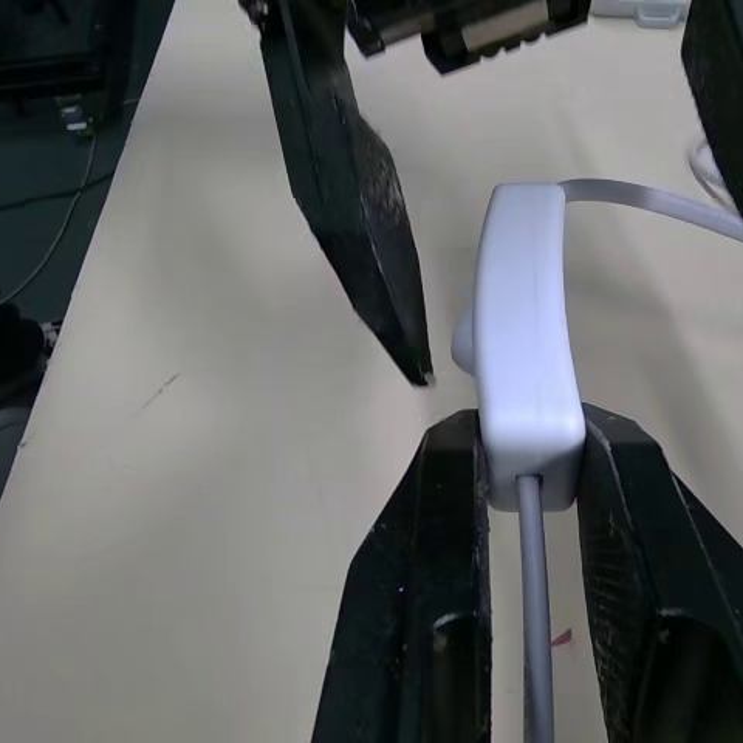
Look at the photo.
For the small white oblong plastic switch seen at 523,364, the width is 14 mm.
